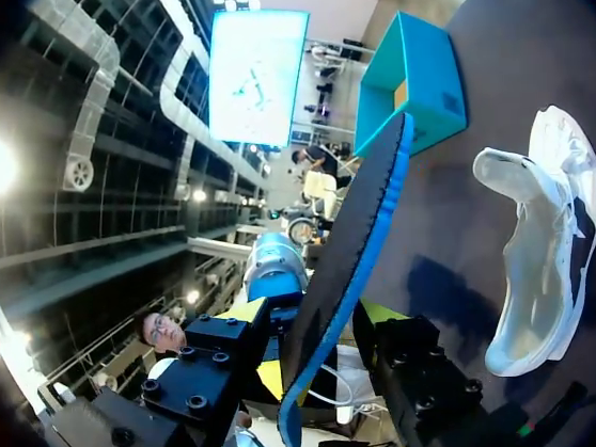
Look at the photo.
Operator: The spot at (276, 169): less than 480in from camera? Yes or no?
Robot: yes
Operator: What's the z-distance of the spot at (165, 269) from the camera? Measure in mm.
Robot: Roughly 5208mm from the viewpoint.
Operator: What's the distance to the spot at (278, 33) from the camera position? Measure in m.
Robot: 1.036m from the camera.
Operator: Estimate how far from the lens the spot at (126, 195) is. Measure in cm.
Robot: It's about 389.3cm away.
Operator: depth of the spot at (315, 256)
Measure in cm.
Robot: Roughly 272.3cm.
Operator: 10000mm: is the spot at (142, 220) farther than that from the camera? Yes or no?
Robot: no
